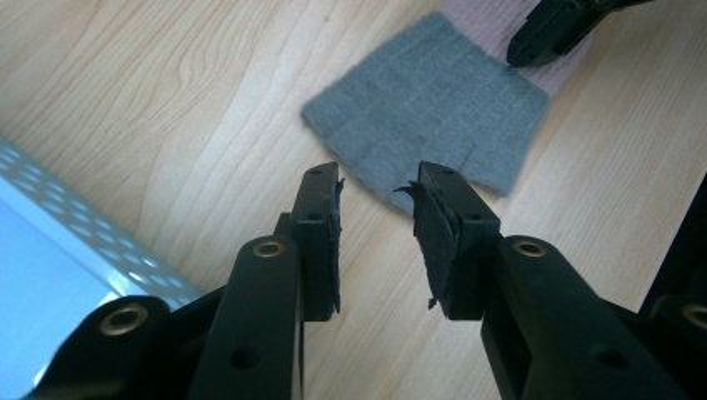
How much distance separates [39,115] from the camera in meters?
0.200

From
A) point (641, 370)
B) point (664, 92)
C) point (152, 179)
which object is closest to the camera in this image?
point (641, 370)

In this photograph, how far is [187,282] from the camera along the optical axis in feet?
0.581

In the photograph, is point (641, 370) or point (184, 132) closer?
point (641, 370)

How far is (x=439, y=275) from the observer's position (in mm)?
90

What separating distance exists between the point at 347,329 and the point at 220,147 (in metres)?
0.117

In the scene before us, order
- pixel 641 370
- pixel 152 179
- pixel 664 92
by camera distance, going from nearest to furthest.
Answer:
pixel 641 370
pixel 152 179
pixel 664 92

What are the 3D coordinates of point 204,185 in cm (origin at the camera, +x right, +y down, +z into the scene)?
(-7.9, -0.7, 19.2)

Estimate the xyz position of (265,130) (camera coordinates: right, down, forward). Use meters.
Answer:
(-0.048, -0.038, 0.201)

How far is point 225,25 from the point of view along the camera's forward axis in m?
0.219

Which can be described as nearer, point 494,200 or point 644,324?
point 644,324

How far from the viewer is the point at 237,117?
0.203 meters

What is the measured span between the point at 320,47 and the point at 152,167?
0.388 feet

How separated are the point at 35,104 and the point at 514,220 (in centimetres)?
27.3

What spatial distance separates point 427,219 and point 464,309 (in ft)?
0.085

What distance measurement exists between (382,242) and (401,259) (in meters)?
0.013

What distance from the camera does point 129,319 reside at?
62mm

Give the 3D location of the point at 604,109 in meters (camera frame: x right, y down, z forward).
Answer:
(0.150, -0.054, 0.213)

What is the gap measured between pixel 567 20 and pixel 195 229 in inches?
8.25

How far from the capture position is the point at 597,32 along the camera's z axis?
227 millimetres

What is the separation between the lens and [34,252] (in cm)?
17.9

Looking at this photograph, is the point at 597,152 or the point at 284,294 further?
the point at 597,152

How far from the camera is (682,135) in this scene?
21.0 cm
